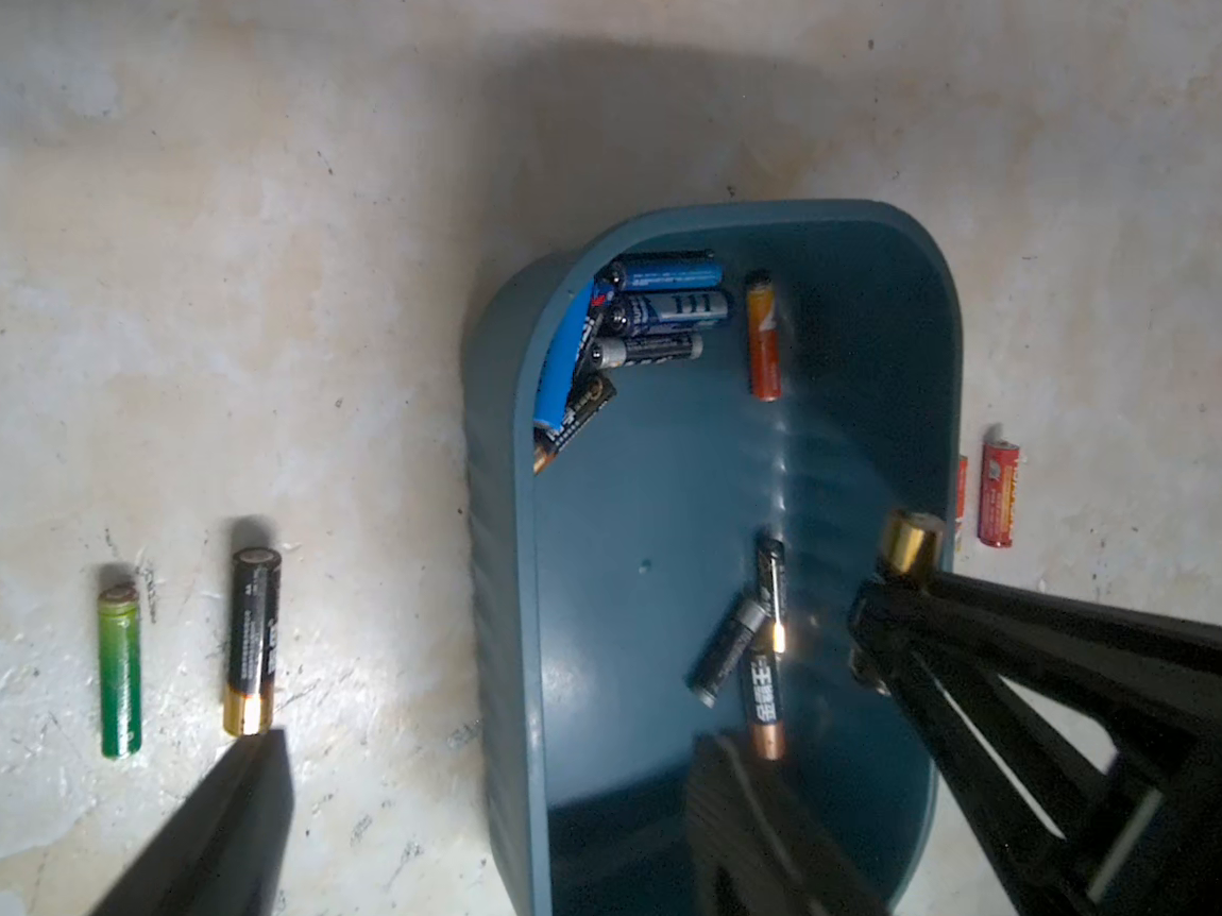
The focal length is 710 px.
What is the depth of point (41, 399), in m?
0.185
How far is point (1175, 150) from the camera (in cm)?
39.5
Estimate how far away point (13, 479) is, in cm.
18.5
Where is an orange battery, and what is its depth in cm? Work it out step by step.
Pixel: (764, 339)
Edge pixels: (760, 272), (767, 400)
Size in pixels = sqrt((767 - 760)^2 + (400 - 272)^2) = 128 px
Actual size ≈ 4.6 cm
Depth = focal length * actual size / size in pixels = 710 * 4.6 / 128 = 25.5 cm
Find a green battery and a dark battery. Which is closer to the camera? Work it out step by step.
Green battery: at (120, 600), depth ≈ 19.1 cm
Dark battery: at (743, 622), depth ≈ 28.7 cm
Depths: 19.1 < 28.7
Answer: green battery
